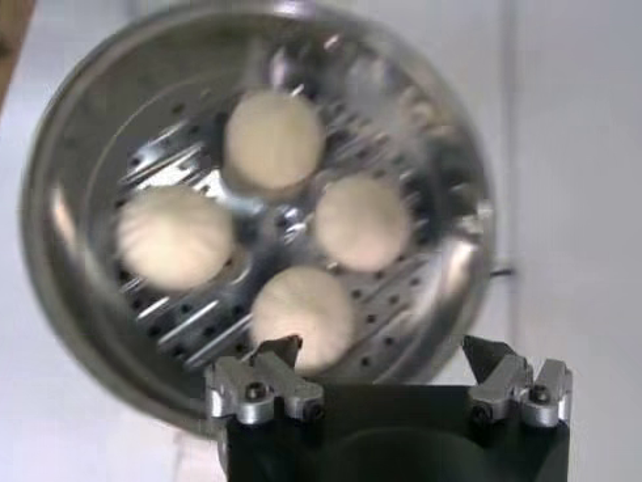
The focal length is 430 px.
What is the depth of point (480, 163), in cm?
31.8
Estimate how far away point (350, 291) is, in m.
0.346
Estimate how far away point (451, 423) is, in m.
0.145
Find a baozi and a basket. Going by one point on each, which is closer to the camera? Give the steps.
Baozi: pixel (363, 223), depth ≈ 32.3 cm
Basket: pixel (58, 223), depth ≈ 26.4 cm
Comparison: 26.4 < 32.3
Closer to the camera: basket
